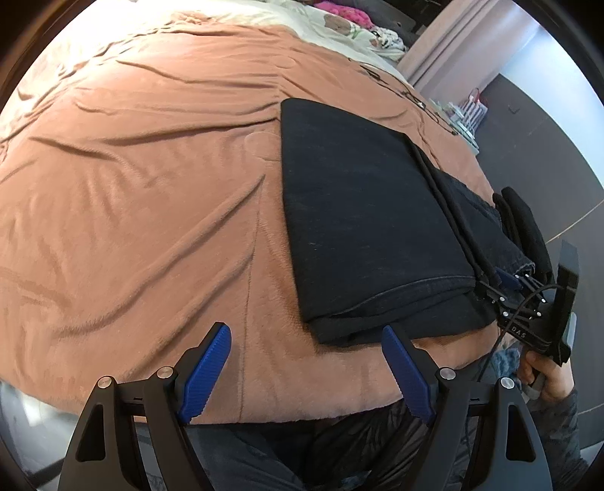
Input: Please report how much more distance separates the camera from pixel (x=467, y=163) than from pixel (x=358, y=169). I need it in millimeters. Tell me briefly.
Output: Close to 329 millimeters.
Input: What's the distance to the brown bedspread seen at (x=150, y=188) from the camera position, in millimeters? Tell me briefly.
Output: 147 millimeters.
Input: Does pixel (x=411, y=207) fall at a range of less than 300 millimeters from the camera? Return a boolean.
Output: true
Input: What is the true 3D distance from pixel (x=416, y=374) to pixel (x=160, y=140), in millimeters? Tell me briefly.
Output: roughly 260 millimeters
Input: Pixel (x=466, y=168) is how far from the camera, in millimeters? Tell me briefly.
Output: Approximately 535 millimeters.
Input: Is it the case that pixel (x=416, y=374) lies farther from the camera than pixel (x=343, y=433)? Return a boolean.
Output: false
